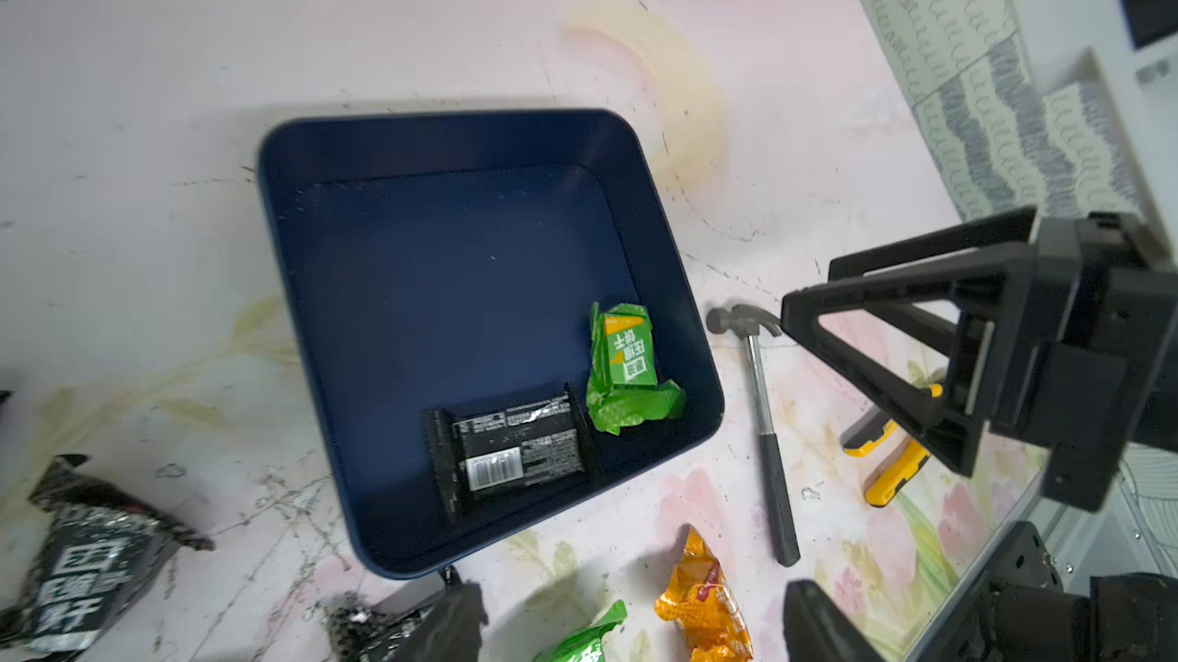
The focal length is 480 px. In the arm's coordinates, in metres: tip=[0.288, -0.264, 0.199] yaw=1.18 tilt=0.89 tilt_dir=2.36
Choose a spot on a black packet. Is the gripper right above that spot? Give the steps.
Black packet: pixel (514, 446)
Where the gripper would land: (486, 554)
Gap right in the picture ≈ 0.006 m
Gap up in the picture ≈ 0.049 m
Picture right, in the arm's axes = (cos(yaw), sin(yaw)) = (cos(1.18), sin(1.18)) = (0.381, 0.925)
Picture up, in the arm's axes = (-sin(yaw), cos(yaw)) = (-0.925, 0.381)
Move = gap right × picture right + gap up × picture up = 0.006 × (0.381, 0.925) + 0.049 × (-0.925, 0.381) = (-0.043, 0.024) m
Goal = tip + move = (0.288, -0.264) + (-0.043, 0.024) = (0.245, -0.240) m
Distance to move = √((-0.043)² + 0.024²) = 0.049 m
Lined up (within 0.02 m)? 0.049 ≥ 0.02, so no
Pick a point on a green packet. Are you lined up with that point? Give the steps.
Green packet: pixel (625, 367)
Where the gripper would land: (486, 554)
Gap right in the picture ≈ 0.065 m
Gap up in the picture ≈ 0.094 m
Picture right, in the arm's axes = (cos(yaw), sin(yaw)) = (cos(1.18), sin(1.18)) = (0.381, 0.925)
Picture up, in the arm's axes = (-sin(yaw), cos(yaw)) = (-0.925, 0.381)
Move = gap right × picture right + gap up × picture up = 0.065 × (0.381, 0.925) + 0.094 × (-0.925, 0.381) = (-0.062, 0.096) m
Goal = tip + move = (0.288, -0.264) + (-0.062, 0.096) = (0.226, -0.168) m
Distance to move = √((-0.062)² + 0.096²) = 0.114 m
Lined up (within 0.02 m)? 0.114 ≥ 0.02, so no
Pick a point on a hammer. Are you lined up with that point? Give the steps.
Hammer: pixel (779, 507)
Where the gripper would land: (486, 554)
Gap right in the picture ≈ 0.190 m
Gap up in the picture ≈ 0.023 m
Picture right, in the arm's axes = (cos(yaw), sin(yaw)) = (cos(1.18), sin(1.18)) = (0.381, 0.925)
Picture up, in the arm's axes = (-sin(yaw), cos(yaw)) = (-0.925, 0.381)
Move = gap right × picture right + gap up × picture up = 0.190 × (0.381, 0.925) + 0.023 × (-0.925, 0.381) = (0.051, 0.185) m
Goal = tip + move = (0.288, -0.264) + (0.051, 0.185) = (0.339, -0.079) m
Distance to move = √(0.051² + 0.185²) = 0.192 m
Lined up (within 0.02 m)? 0.192 ≥ 0.02, so no
